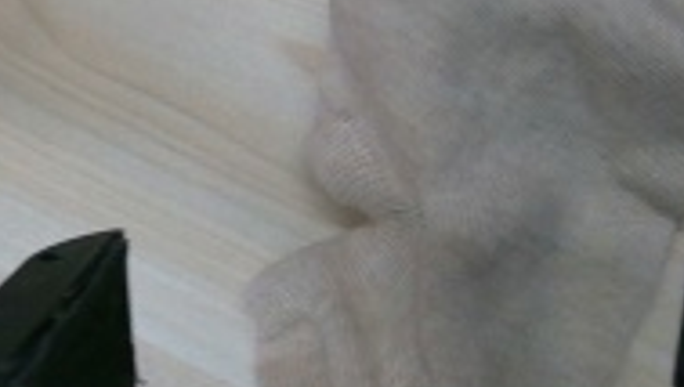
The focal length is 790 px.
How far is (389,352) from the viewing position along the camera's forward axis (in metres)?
0.160

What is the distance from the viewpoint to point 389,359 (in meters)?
0.160

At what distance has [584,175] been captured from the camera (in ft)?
0.515

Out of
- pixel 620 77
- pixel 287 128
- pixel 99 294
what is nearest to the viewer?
pixel 99 294

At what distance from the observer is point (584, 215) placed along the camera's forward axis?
157mm

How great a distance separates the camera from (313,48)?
0.548ft

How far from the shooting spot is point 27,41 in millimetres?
175

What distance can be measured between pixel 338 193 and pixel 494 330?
0.042m

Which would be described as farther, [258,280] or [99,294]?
[258,280]

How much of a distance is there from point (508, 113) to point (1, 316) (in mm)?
109

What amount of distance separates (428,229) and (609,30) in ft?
0.165

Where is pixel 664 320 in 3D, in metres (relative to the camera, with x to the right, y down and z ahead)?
(0.063, 0.025, 0.154)

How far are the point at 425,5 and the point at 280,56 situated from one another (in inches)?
1.29

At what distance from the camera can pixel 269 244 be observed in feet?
0.541

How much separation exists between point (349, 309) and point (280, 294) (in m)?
0.015

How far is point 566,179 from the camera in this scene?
157 mm

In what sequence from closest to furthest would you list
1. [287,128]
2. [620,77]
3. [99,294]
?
[99,294] < [620,77] < [287,128]

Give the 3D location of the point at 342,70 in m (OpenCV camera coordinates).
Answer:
(0.000, -0.025, 0.162)

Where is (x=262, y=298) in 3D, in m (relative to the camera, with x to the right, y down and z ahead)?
(-0.017, 0.022, 0.164)

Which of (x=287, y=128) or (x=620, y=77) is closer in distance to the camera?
(x=620, y=77)

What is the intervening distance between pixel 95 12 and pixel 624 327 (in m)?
0.129

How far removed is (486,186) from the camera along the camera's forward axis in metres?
0.158

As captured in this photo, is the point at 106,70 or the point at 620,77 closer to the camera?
the point at 620,77
